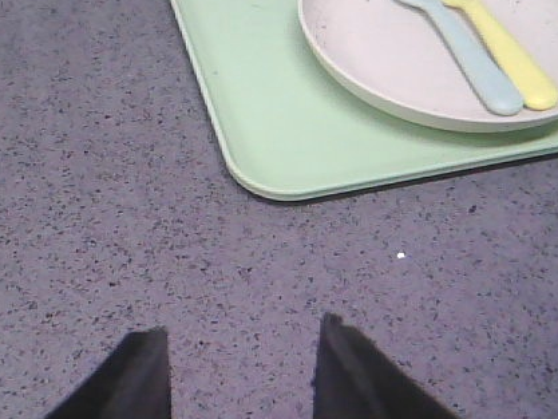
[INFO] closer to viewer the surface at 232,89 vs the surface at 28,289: The surface at 28,289
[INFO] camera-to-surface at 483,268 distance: 33.5 cm
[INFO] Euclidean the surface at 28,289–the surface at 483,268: 22.3 cm
